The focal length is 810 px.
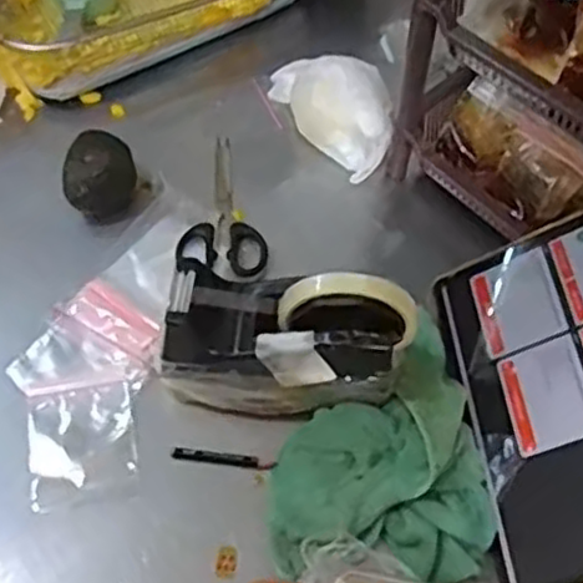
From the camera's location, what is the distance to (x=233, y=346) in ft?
1.757

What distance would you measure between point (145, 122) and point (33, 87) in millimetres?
105

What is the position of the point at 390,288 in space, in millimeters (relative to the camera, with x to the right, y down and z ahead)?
(63, -2, 517)

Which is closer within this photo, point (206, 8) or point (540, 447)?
point (540, 447)

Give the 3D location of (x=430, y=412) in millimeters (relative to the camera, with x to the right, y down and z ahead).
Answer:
(96, 84, 562)

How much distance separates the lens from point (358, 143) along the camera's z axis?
2.393 feet

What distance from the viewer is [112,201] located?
2.214ft

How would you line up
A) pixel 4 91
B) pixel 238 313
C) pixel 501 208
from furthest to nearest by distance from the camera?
pixel 4 91 > pixel 501 208 > pixel 238 313

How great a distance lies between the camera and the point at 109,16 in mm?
807

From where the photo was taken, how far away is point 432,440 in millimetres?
544

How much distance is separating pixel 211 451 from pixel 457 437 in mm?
173

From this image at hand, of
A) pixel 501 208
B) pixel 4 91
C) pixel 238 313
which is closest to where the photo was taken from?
pixel 238 313

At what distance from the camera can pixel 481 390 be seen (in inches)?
23.16

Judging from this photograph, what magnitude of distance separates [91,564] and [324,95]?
0.425 meters

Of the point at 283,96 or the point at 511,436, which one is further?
the point at 283,96

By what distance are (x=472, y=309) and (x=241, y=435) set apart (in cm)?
19.9

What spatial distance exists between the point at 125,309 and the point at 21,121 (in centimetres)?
23.6

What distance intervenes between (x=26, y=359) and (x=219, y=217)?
19.1 centimetres

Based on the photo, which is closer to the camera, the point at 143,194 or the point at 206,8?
the point at 143,194

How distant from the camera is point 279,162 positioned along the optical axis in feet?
2.478

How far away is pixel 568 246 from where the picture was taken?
0.591m

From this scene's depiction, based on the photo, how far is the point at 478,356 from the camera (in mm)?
598

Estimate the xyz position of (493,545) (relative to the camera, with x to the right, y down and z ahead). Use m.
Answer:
(0.134, 0.167, 0.538)
